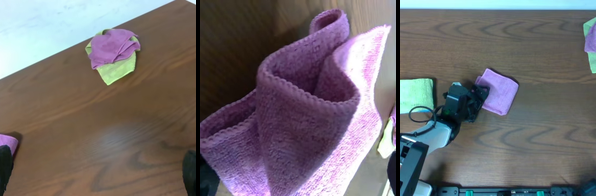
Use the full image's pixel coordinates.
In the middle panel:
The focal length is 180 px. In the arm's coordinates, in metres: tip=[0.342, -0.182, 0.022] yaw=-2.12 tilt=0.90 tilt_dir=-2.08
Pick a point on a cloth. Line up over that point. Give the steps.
Cloth: pixel (310, 125)
Where the gripper would land: (298, 160)
Gap right in the picture ≈ -0.005 m (measured parallel to the ground, though from here the point appears right of the landing spot)
Gap up in the picture ≈ 0.030 m
Picture right, in the arm's axes = (cos(yaw), sin(yaw)) = (cos(-2.12), sin(-2.12)) = (-0.522, -0.853)
Picture up, in the arm's axes = (-sin(yaw), cos(yaw)) = (0.853, -0.522)
Move = gap right × picture right + gap up × picture up = -0.005 × (-0.522, -0.853) + 0.030 × (0.853, -0.522) = (0.028, -0.011) m
Goal = tip + move = (0.342, -0.182) + (0.028, -0.011) = (0.370, -0.193) m
Length of the move = √(0.028² + (-0.011)²) = 0.030 m
Lined up before the move (within 0.02 m)? 0.030 ≥ 0.02, so no
